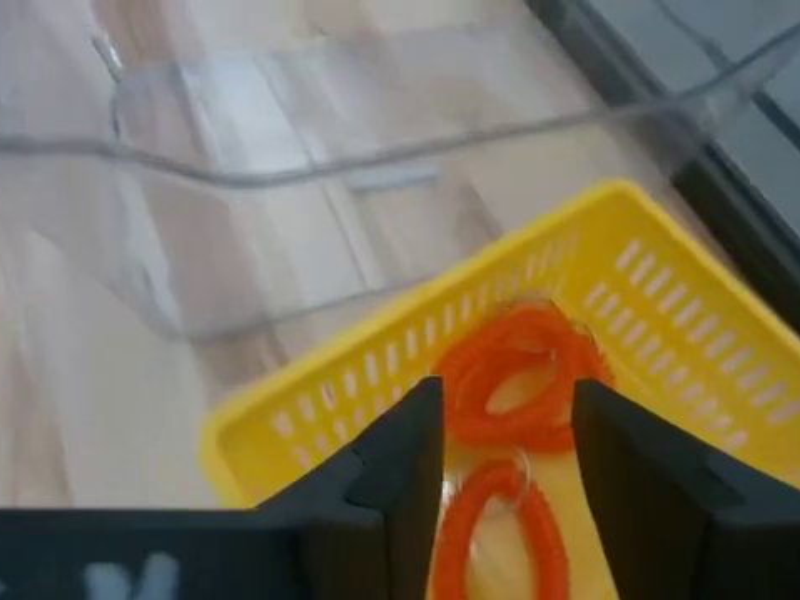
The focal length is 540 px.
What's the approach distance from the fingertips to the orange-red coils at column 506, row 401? Along the tool axis, the orange-red coils at column 506, row 401 sits beyond the tool tip by 7.1 cm.
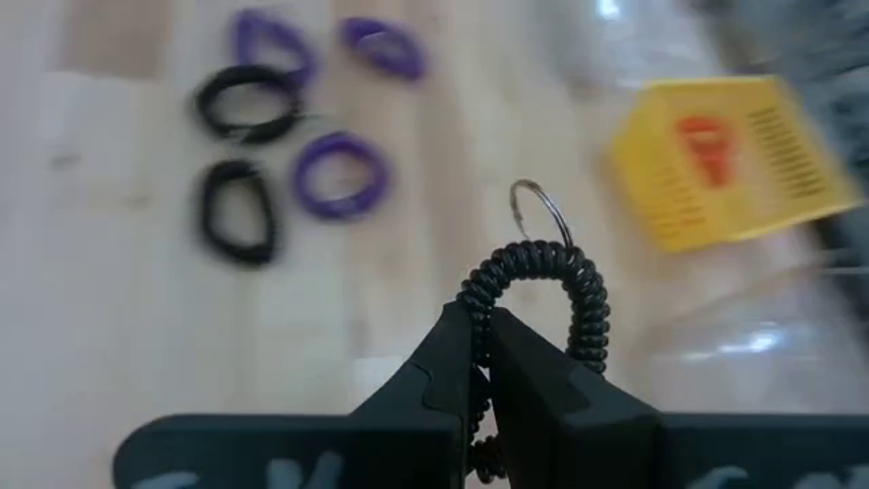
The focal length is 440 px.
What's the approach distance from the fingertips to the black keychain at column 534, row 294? Along the tool axis, the black keychain at column 534, row 294 sits beyond the tool tip by 13.2 cm.
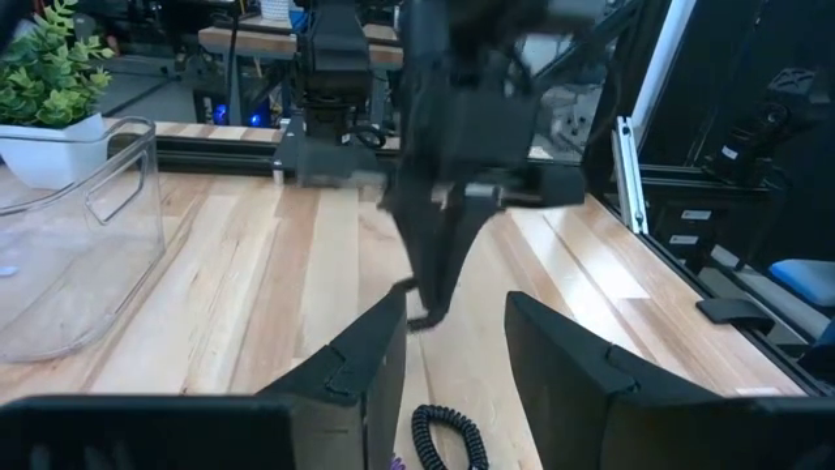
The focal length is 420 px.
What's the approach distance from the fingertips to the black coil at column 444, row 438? Along the tool axis, the black coil at column 444, row 438 sits beyond the tool tip by 9.1 cm.
